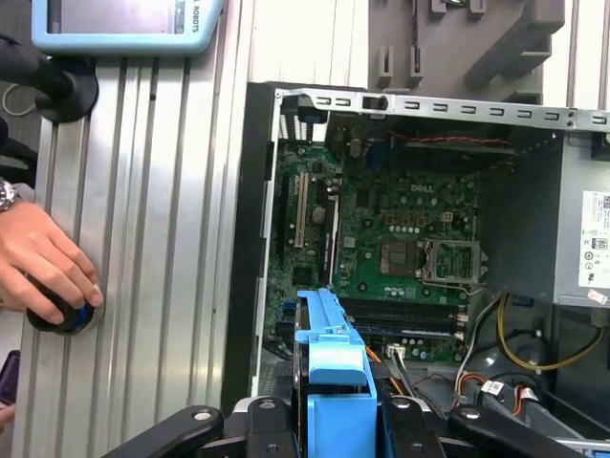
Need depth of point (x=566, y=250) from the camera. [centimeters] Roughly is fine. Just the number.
30

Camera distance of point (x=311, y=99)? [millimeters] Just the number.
294

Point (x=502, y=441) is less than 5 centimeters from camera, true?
No

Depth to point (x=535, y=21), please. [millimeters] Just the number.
326

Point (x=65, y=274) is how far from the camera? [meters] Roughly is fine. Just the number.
0.41

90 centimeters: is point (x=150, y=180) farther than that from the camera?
No

